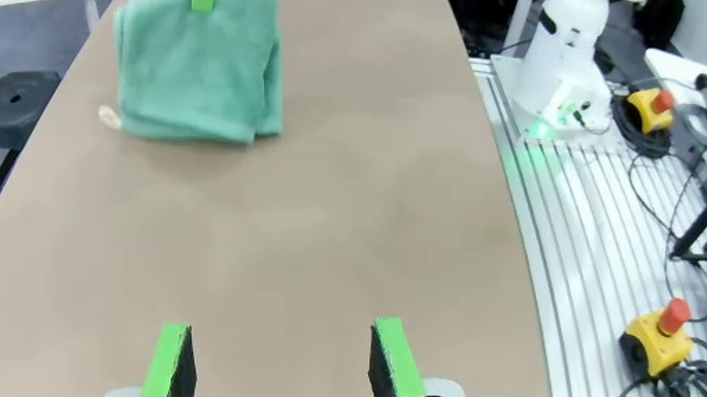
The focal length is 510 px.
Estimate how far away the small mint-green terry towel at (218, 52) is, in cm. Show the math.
True size ≈ 17.8 cm
Edge pixels: (118, 57), (279, 49)
Size in pixels = √((279 − 118)² + (57 − 49)²) = 161 px
Distance = focal length × true size / size in pixels = 510 × 17.8 / 161 = 56.4 cm
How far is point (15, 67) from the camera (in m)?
2.167
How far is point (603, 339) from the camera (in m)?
0.575
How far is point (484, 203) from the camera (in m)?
0.537
